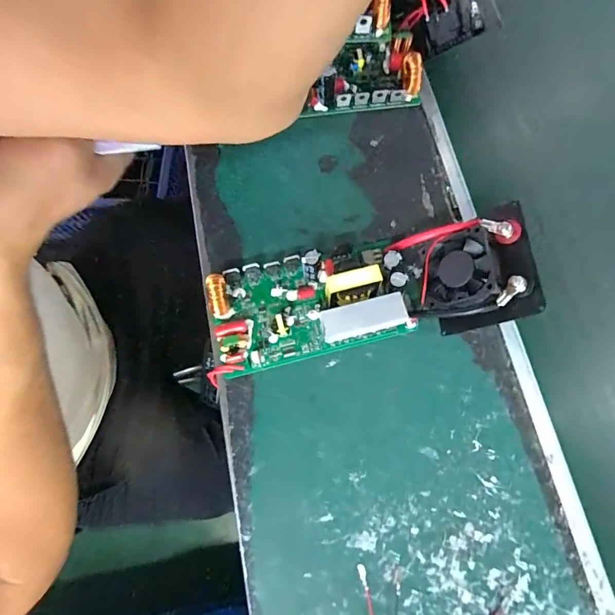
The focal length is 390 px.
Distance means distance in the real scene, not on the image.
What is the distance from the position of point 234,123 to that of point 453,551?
1.166 ft

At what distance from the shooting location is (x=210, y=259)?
40.7 cm

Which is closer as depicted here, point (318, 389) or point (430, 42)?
point (318, 389)

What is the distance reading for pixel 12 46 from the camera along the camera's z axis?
163 mm

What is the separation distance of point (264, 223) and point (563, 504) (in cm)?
37.5

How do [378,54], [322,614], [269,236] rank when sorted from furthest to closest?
[378,54] → [269,236] → [322,614]

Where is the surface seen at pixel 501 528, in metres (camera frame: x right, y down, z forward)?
(0.161, 0.184, 0.327)

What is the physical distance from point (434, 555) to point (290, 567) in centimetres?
11.9

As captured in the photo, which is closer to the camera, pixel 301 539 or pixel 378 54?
pixel 301 539

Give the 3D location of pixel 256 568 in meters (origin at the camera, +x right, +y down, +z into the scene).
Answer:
(-0.042, 0.216, 0.325)

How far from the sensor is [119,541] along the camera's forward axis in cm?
100.8

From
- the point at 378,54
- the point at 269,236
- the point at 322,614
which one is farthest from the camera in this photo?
the point at 378,54

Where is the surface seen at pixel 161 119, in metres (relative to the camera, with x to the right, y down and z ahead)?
(-0.068, -0.088, 0.184)

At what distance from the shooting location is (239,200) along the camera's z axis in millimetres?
420

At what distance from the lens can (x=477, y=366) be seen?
14.19 inches

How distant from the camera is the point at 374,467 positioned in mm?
343

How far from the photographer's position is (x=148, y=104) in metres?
0.177

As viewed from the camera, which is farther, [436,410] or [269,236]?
[269,236]

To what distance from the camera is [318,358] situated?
0.369m

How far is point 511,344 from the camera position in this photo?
14.54 inches

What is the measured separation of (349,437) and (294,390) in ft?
0.213

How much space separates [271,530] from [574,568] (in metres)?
0.248

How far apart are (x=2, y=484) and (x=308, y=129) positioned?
412mm
